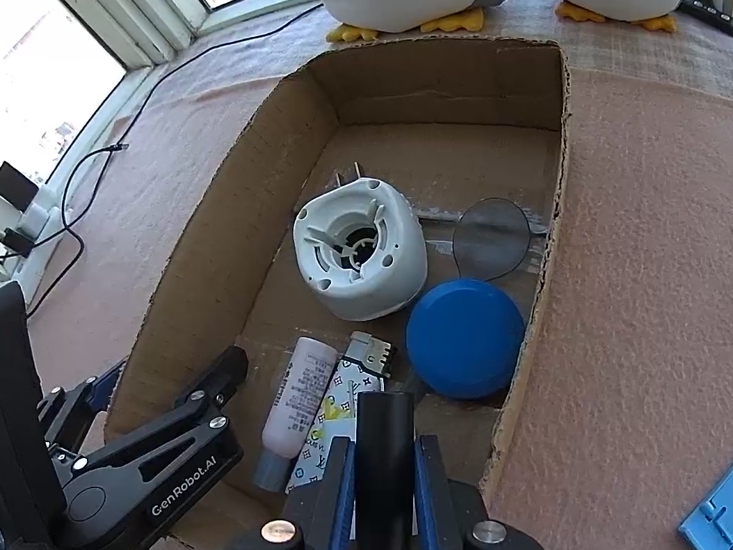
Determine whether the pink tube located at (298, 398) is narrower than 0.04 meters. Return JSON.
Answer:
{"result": true}
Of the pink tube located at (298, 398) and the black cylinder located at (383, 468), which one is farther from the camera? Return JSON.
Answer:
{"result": "pink tube"}
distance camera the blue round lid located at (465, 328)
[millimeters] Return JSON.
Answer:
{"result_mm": 168}
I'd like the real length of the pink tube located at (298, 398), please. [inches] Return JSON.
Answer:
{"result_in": 2.8}
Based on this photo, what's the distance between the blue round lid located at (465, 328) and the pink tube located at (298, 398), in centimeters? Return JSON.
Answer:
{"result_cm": 7.7}
